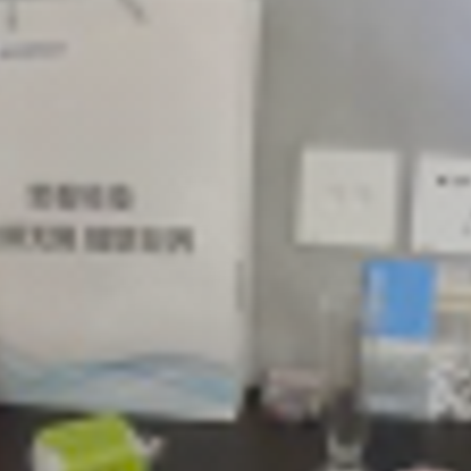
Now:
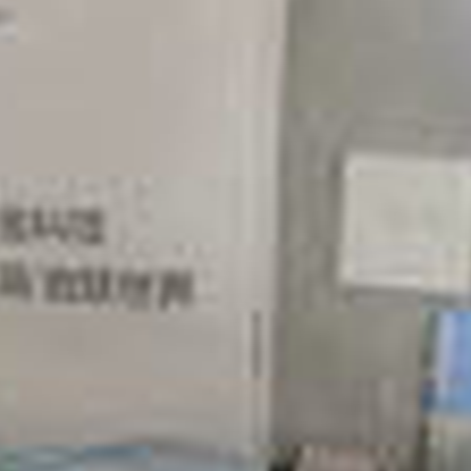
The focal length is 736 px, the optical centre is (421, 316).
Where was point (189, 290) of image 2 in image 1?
[191, 241]
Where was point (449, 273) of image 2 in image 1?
[378, 233]
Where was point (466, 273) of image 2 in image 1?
[390, 233]
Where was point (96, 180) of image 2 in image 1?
[125, 166]
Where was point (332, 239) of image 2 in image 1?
[292, 210]
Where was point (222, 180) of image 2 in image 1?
[214, 165]
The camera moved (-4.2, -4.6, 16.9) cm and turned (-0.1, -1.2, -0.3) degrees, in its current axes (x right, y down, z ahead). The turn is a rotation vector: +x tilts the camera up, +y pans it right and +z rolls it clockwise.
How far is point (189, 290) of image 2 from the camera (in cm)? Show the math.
Same point in image 1: (191, 241)
Lens distortion: too large to triangulate
Depth ≈ 39.0 cm
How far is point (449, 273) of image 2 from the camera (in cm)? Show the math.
Same point in image 1: (378, 233)
Lens distortion: small
Corrected for the turn = (378, 233) rotated by (0.1, 1.2, 0.3) degrees = (394, 232)
Parallax in x = 394 − 449 = -55 px
Pixels from centre = 394 − 421 = -27 px
Depth = (focal length × move right − pixels from centre × move ahead) / parallax = (736 × (-4.2) − (-27) × 16.9) / (-55) = (-3091.2 − (-456.3)) / (-55) = -2634.9 / (-55) = 47.9 cm
